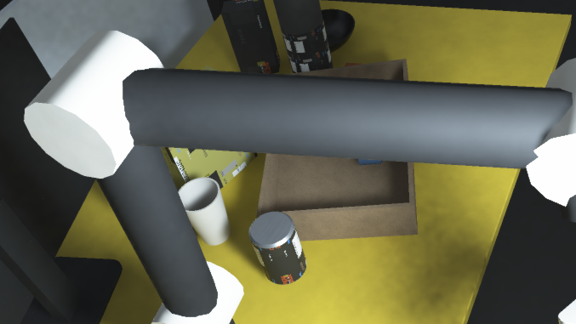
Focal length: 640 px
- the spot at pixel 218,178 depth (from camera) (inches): 48
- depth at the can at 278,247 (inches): 39
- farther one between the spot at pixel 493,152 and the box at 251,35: box at 251,35
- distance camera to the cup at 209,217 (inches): 43
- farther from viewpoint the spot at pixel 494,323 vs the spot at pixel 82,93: spot at pixel 494,323
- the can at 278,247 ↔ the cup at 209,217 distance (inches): 6
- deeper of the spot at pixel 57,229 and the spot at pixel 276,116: spot at pixel 57,229
